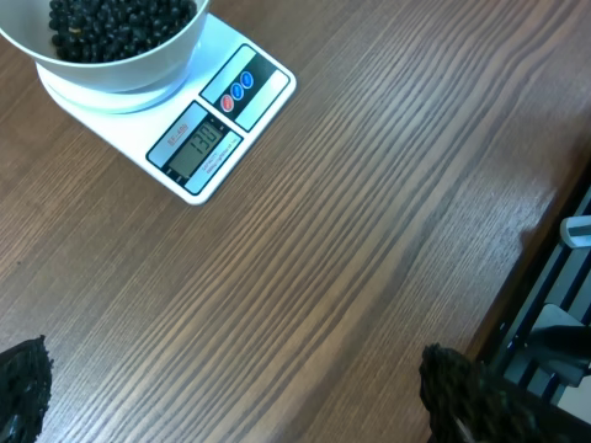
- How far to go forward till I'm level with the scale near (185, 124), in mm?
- 269 millimetres.
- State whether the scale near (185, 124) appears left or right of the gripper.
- Left.
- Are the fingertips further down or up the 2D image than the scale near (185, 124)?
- Down.
